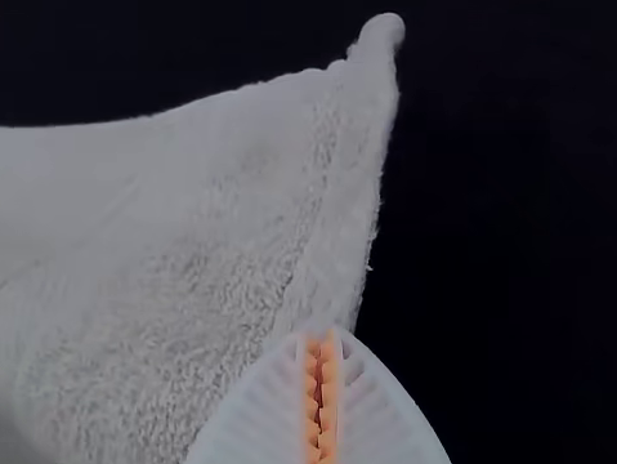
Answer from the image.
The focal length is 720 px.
(1) Camera-to-spot at pixel x=1, y=14 range? Report lengths in centimeters. No need to be exact.
Solution: 32 cm
(2) Find out if the spot at pixel x=536, y=201 is farther than 25 cm from the camera
Yes or no?
Solution: No
(3) distance camera the spot at pixel x=102, y=59
Report lengths in centimeters. No need to be exact.
Solution: 28 cm
(4) Report the depth value at the spot at pixel x=106, y=58. Report lengths in centimeters. No need to be exact.
Solution: 28 cm
(5) how far away is the spot at pixel x=74, y=75 from the camera in this shot
Report lengths in centimeters. No need to be exact.
Solution: 28 cm
(6) distance camera the spot at pixel x=276, y=75
Report lengths in centimeters. No need to be exact.
Solution: 24 cm
(7) How far off is the spot at pixel x=1, y=14 from the spot at pixel x=276, y=75? Report lengths in centimeters. No need to be exact.
Solution: 18 cm
